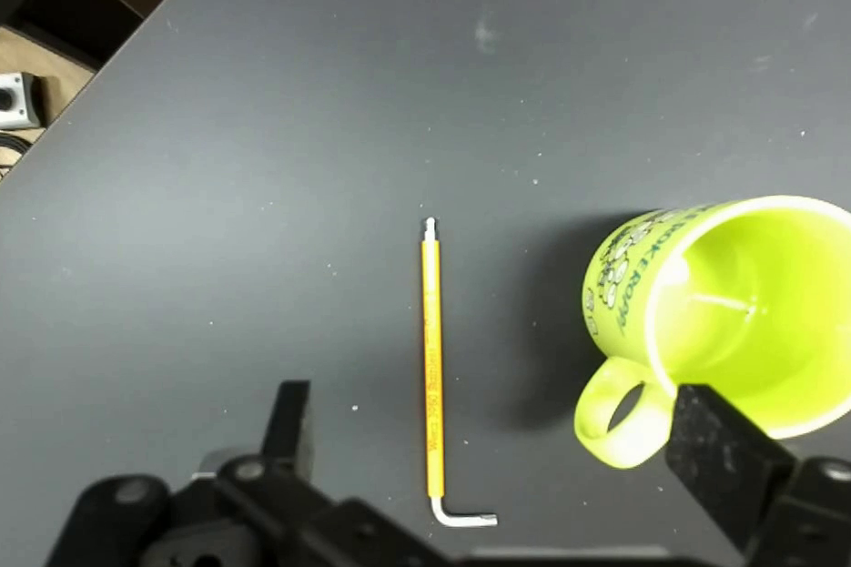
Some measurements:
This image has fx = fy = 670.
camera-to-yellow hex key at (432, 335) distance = 33.4 centimetres
